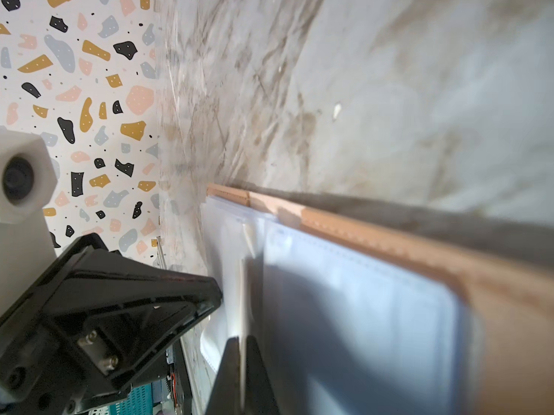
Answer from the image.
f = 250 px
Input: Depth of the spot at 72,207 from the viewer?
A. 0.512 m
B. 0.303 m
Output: A
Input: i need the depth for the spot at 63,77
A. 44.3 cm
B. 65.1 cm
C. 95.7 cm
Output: A
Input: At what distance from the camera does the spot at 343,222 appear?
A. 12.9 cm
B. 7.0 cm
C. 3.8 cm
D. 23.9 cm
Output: B
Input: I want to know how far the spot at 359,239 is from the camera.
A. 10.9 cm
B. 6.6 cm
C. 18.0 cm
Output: B
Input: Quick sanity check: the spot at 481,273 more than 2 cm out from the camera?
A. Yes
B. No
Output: A
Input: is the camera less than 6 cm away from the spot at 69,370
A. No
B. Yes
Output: A
